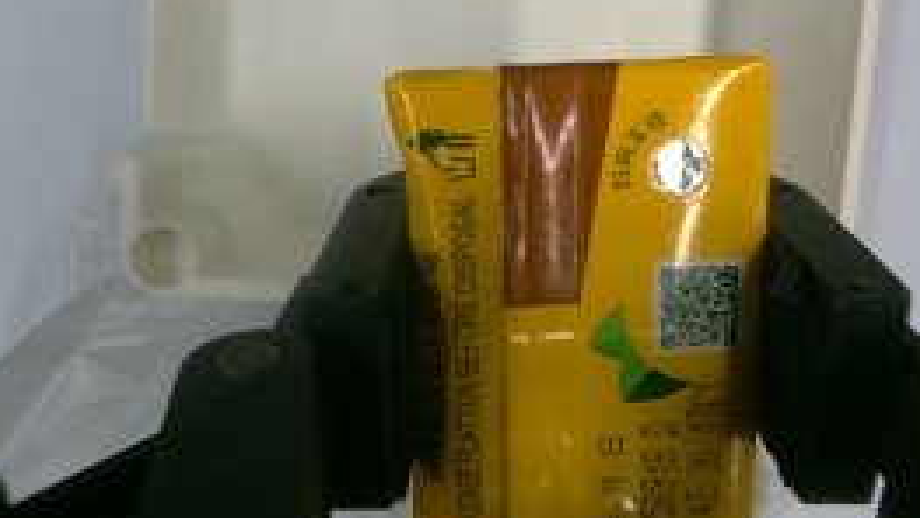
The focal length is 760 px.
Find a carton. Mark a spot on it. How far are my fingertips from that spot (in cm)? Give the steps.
Where the fingertips would meet: at (590, 250), depth ≈ 11.2 cm
Carton: at (585, 327), depth ≈ 8.3 cm
Ahead = object depth - fingertip depth = 8.3 - 11.2 = -2.9 cm
Right of the fingertips ≈ -0.3 cm
Down from the fingertips ≈ 0.7 cm
Straight-line distance = √(ahead² + right² + down²) = √((-2.9)² + (-0.3)² + 0.7²) = 3.0 cm
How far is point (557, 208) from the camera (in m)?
0.081
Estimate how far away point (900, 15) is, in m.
0.283
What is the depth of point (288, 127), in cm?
26.7
